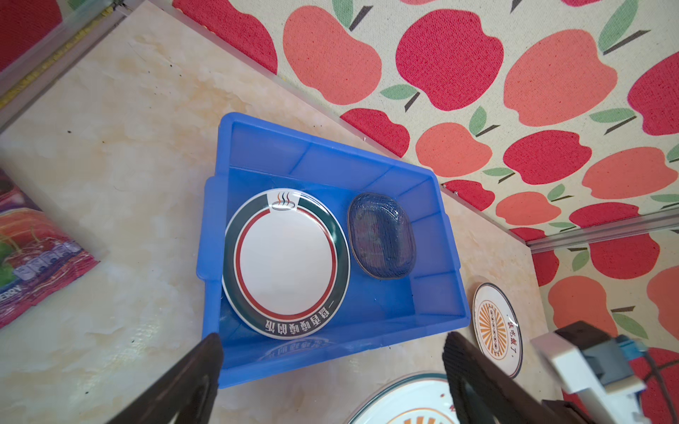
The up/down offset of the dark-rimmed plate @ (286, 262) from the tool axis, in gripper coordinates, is 11 centimetres down.
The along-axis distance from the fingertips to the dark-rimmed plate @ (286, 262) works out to 19 centimetres.
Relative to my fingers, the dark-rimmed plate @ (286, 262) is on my left.
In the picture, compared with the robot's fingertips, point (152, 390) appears lower.
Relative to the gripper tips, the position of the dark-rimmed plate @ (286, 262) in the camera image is higher.
